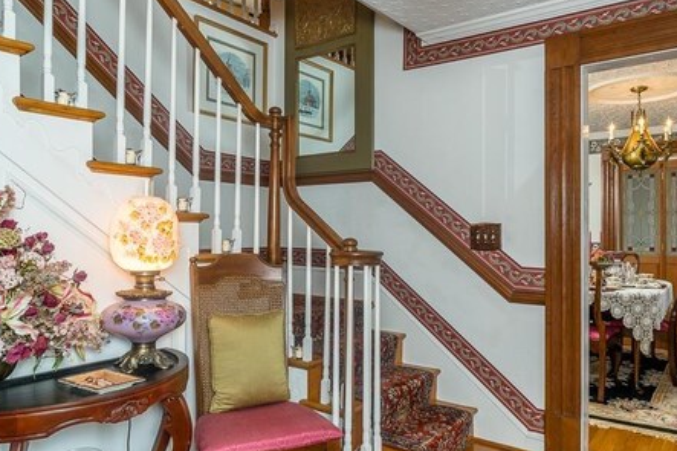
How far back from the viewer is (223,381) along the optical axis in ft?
7.27

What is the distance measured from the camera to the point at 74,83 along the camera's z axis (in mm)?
3039

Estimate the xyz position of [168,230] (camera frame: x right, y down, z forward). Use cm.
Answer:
(-66, 2, 202)

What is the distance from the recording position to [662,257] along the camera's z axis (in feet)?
20.4

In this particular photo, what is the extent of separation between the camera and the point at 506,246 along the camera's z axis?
3.05 m

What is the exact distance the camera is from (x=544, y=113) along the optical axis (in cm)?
287

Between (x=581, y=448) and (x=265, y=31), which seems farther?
(x=265, y=31)

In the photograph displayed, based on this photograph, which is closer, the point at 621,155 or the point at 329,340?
the point at 329,340

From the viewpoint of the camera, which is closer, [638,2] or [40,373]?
[40,373]

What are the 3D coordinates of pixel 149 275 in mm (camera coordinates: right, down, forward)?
(-740, 198, 2028)

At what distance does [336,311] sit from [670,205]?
5.78 metres

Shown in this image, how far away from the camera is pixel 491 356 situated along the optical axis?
3.07m

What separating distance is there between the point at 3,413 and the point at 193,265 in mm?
1025

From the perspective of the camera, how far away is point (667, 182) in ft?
20.4

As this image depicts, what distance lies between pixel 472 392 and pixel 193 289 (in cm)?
185

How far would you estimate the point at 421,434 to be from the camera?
2.69 m

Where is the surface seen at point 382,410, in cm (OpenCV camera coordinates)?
(25, 102, 277)

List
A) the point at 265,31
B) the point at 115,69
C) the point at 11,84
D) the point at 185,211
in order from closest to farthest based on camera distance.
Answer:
the point at 11,84
the point at 185,211
the point at 115,69
the point at 265,31

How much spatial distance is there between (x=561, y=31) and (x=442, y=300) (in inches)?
70.5

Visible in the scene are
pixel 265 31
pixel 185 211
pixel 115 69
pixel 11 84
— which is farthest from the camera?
pixel 265 31

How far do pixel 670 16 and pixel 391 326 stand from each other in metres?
2.46

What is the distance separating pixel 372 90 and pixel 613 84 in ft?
8.27

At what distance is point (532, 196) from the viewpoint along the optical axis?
9.66 feet
